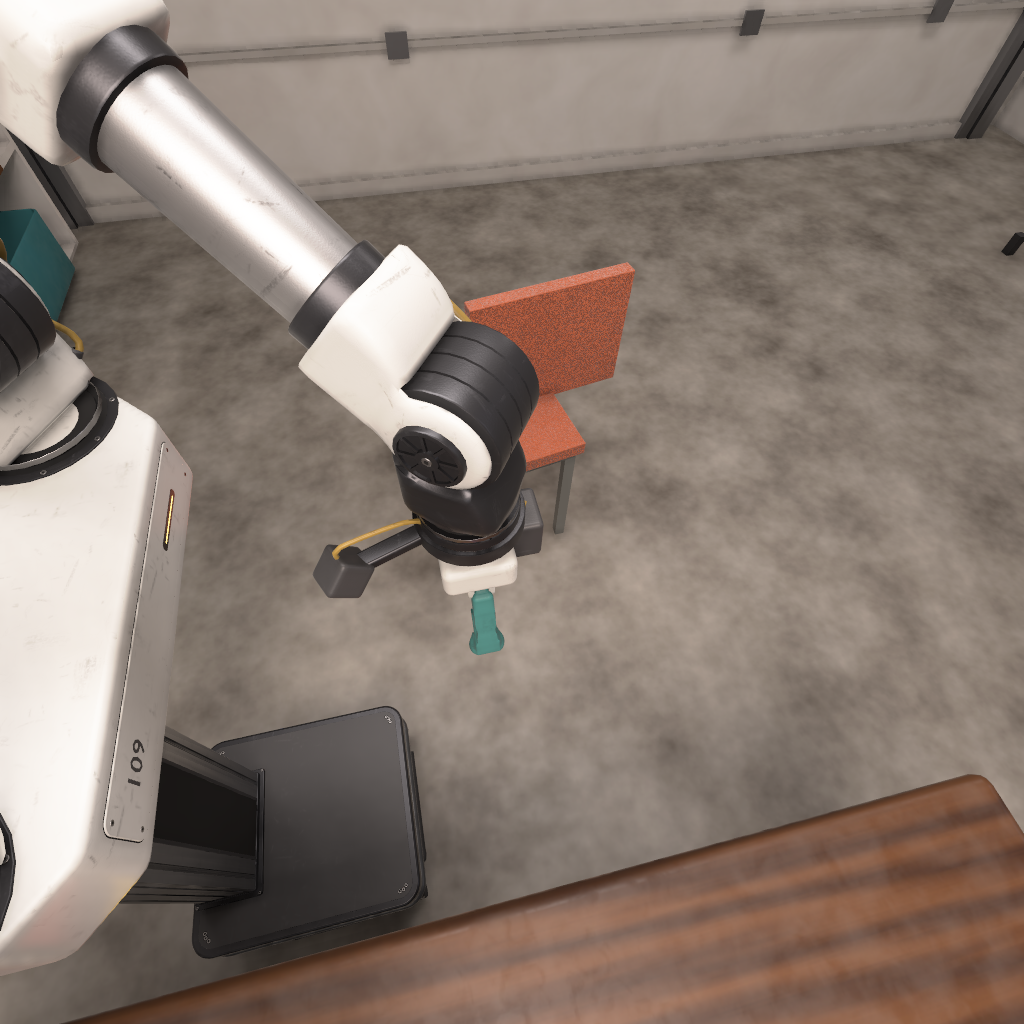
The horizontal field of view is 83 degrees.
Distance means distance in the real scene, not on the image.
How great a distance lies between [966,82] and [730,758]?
4.332 m

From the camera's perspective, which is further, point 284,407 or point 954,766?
point 284,407

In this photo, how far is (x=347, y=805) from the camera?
123.3 centimetres

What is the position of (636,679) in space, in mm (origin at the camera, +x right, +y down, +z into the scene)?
(359, 483, 1647)

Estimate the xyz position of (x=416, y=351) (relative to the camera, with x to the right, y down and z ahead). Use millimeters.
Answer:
(-41, -69, 245)

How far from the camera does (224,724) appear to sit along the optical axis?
1.562 meters

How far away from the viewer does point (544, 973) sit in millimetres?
660

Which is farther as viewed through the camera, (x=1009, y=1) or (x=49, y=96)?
(x=1009, y=1)

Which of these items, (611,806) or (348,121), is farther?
(348,121)

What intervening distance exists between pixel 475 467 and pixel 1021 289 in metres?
3.660

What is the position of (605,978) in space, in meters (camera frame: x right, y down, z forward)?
(0.108, 0.538, 0.658)

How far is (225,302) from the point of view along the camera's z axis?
2.614m

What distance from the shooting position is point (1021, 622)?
1763 millimetres

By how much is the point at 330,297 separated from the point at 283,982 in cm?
77.8

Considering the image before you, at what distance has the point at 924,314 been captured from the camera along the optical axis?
103.48 inches

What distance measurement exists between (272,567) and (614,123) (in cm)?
301.2

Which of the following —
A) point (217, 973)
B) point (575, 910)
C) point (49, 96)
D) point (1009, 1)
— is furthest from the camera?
point (1009, 1)

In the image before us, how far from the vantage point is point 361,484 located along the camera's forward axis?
6.670 feet

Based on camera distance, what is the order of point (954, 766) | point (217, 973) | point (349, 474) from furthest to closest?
point (349, 474), point (954, 766), point (217, 973)

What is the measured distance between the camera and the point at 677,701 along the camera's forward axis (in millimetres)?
1613

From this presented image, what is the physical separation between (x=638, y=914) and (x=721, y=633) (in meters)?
1.150

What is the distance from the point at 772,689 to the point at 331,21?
10.698ft

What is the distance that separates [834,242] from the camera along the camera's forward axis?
116.58 inches
